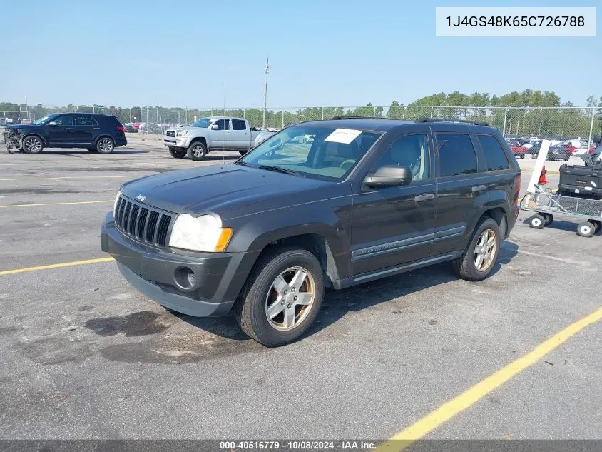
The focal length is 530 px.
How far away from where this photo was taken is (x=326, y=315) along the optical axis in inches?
193

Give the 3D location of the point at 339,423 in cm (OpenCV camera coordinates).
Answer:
(23, 119, 318)

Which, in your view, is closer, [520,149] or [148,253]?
[148,253]

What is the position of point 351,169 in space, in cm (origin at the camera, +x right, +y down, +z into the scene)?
(44, -50, 466)

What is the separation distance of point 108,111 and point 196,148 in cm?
2628

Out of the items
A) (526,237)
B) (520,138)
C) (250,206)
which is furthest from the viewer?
(520,138)

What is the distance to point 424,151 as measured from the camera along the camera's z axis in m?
5.33

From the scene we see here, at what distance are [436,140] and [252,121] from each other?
113 ft

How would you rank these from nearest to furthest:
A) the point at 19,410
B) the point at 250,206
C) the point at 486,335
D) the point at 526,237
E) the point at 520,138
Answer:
the point at 19,410
the point at 250,206
the point at 486,335
the point at 526,237
the point at 520,138

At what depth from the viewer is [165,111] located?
42.1 meters

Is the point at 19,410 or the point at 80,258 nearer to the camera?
the point at 19,410

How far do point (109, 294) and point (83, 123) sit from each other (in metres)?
20.0

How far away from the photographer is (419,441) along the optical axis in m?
3.07

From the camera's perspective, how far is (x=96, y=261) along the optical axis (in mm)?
6220

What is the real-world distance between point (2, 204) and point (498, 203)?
8456 millimetres

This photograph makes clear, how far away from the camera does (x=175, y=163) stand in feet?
67.5

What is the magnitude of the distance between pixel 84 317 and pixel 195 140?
759 inches

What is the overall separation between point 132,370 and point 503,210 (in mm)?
4735

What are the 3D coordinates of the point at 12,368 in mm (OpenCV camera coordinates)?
(-1986, 977, 3630)

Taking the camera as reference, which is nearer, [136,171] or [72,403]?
[72,403]

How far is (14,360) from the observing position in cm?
373

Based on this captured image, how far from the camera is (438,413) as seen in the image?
3.36 m

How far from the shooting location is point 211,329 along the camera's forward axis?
14.6ft
